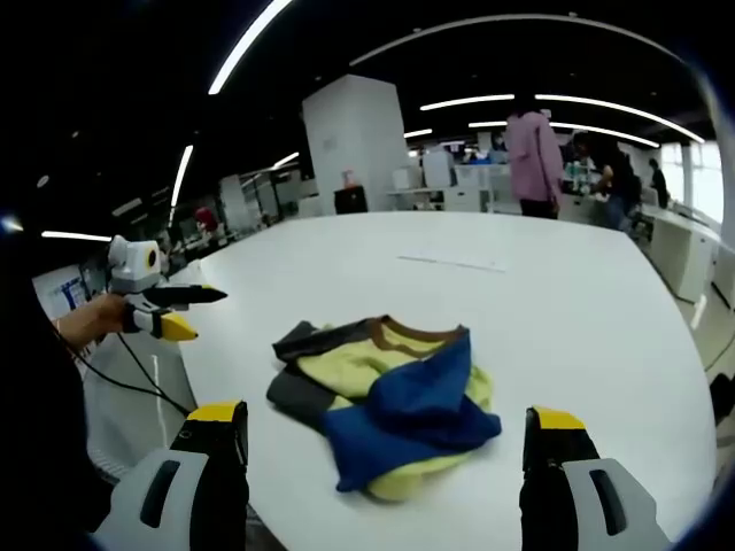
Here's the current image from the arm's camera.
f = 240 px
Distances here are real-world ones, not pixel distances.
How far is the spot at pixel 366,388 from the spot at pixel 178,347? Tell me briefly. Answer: Just about 494 mm.
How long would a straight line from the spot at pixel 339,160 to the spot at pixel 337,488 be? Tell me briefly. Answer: roughly 3379 mm
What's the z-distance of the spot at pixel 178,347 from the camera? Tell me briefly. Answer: It's roughly 418 mm from the lens.
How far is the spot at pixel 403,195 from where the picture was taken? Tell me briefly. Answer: Its depth is about 3091 mm.
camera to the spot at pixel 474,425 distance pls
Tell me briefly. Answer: Estimated at 174 mm.
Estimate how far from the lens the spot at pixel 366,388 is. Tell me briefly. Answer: Its depth is about 247 mm.
